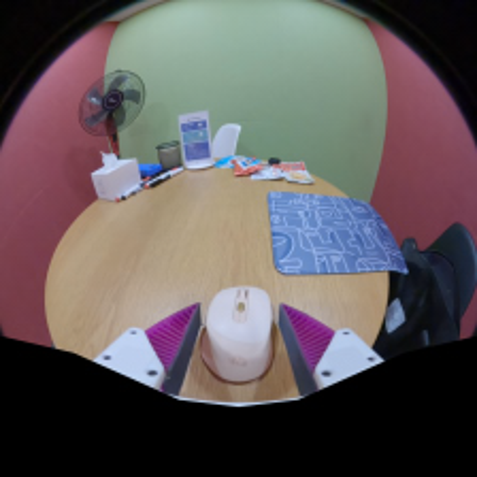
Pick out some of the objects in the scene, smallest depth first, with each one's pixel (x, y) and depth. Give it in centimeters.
- blue mouse pad: [309, 233]; 31.8 cm
- white tissue box: [109, 184]; 41.9 cm
- white sign stand: [194, 133]; 52.3 cm
- snack packet: [301, 175]; 52.4 cm
- snack packet: [265, 173]; 53.2 cm
- snack packet: [243, 165]; 53.5 cm
- blue plastic object: [145, 169]; 53.7 cm
- dark cylindrical container: [169, 156]; 56.6 cm
- snack packet: [292, 167]; 56.9 cm
- snack packet: [226, 162]; 63.0 cm
- white chair: [224, 141]; 98.3 cm

